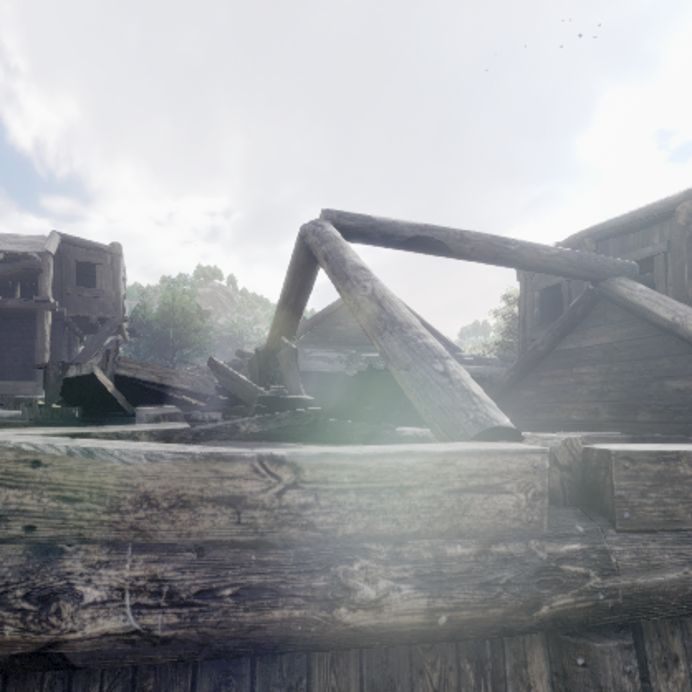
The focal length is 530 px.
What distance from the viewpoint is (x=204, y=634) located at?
2.03 meters

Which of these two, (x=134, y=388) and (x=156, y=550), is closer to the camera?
(x=156, y=550)

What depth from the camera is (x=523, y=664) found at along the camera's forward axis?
8.43ft

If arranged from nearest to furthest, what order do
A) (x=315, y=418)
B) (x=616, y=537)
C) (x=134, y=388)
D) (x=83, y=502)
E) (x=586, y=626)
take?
(x=83, y=502), (x=586, y=626), (x=616, y=537), (x=315, y=418), (x=134, y=388)

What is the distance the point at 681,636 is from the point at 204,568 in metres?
2.44

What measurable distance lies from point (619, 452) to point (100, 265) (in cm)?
2004

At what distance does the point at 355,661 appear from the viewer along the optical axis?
7.59 ft

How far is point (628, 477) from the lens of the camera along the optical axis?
291 cm

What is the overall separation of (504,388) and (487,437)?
7838 millimetres

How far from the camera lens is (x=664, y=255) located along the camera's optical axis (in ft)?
35.9

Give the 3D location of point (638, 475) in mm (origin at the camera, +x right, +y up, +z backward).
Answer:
(1486, -675, -2929)

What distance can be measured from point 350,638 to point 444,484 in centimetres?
80

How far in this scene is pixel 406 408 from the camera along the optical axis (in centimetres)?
1155

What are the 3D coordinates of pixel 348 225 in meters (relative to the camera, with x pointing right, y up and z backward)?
(-0.01, 1.74, -7.77)

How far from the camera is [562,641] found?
2643 millimetres

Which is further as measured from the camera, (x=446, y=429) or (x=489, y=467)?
(x=446, y=429)

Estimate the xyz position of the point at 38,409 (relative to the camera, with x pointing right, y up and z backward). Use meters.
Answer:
(-2.30, -0.48, -3.71)

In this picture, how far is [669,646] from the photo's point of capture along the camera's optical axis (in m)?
2.84

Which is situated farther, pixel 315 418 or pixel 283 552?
pixel 315 418

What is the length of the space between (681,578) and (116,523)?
2.69 meters

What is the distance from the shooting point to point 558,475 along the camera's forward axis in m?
3.01

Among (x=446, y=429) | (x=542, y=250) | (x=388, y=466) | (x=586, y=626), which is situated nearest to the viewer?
(x=388, y=466)

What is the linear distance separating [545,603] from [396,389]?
27.4 feet
